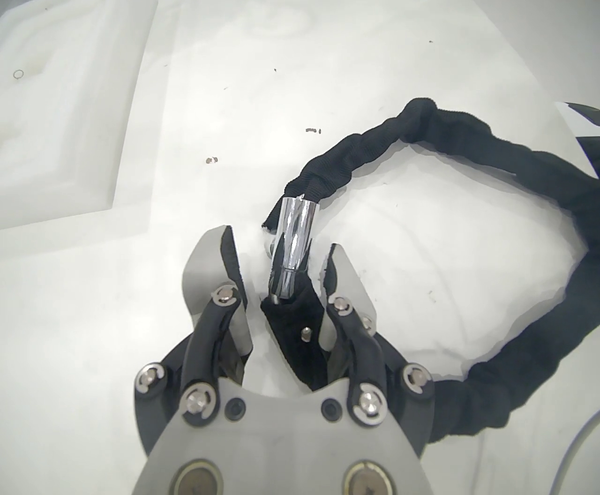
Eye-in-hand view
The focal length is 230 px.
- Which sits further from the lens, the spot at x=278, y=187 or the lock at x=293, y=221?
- the spot at x=278, y=187
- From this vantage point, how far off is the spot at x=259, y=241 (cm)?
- 14.2 centimeters
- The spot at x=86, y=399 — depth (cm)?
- 12.1 centimeters
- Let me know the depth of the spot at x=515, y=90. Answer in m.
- 0.163 meters
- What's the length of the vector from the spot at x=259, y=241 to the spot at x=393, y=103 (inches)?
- 5.8 inches
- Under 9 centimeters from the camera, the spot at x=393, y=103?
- no
